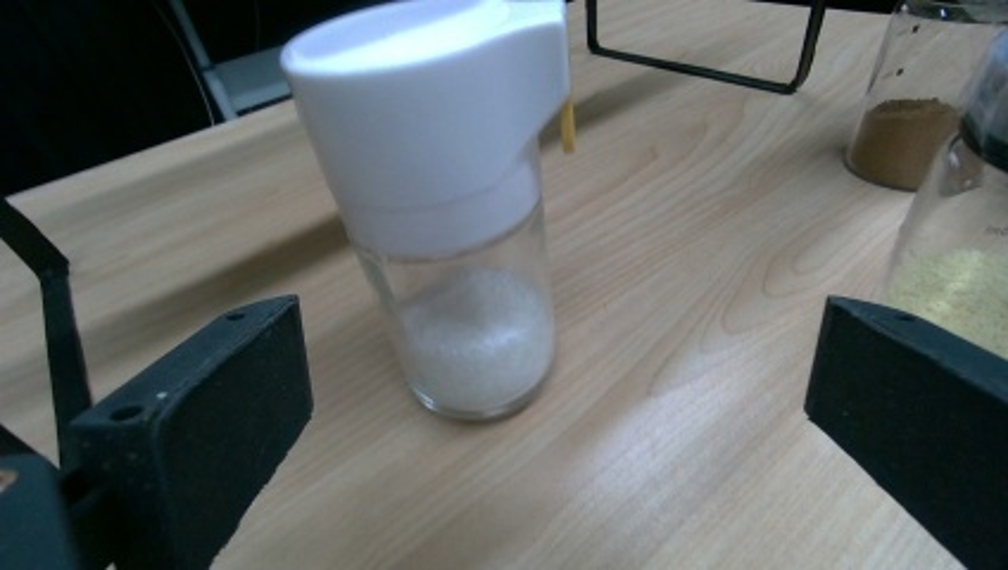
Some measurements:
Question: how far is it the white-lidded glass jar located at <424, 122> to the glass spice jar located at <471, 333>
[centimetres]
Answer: 7 centimeters

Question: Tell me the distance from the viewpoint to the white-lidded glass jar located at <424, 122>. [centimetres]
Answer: 11 centimeters

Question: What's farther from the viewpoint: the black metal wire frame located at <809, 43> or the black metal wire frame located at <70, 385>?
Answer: the black metal wire frame located at <809, 43>

